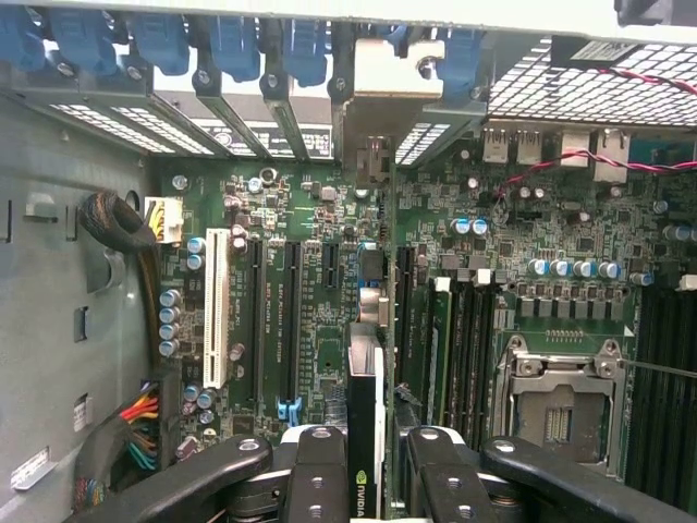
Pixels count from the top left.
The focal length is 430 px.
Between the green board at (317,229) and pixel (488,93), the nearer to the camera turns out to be pixel (488,93).
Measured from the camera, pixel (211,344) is 22.9cm away.
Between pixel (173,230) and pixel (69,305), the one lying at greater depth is pixel (173,230).
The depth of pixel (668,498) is 25.1cm.
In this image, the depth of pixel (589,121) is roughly 20.3cm.
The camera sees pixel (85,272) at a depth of 18.2cm.
